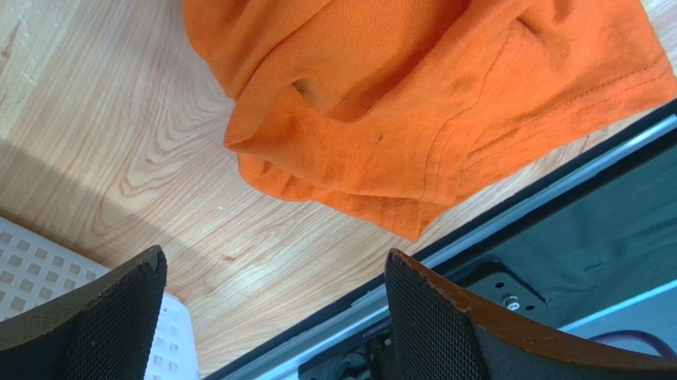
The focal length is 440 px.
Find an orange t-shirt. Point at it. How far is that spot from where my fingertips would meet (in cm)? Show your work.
Where the fingertips would meet: at (274, 256), depth ≈ 14.9 cm
Orange t-shirt: at (415, 66), depth ≈ 18.2 cm
Ahead = object depth - fingertip depth = 18.2 - 14.9 = 3.3 cm
Right of the fingertips ≈ 5.9 cm
Down from the fingertips ≈ -7.5 cm
Distance = √(ahead² + right² + down²) = √(3.3² + 5.9² + (-7.5)²) = 10.1 cm
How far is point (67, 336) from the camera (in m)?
0.078
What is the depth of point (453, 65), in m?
0.180
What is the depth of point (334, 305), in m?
0.331
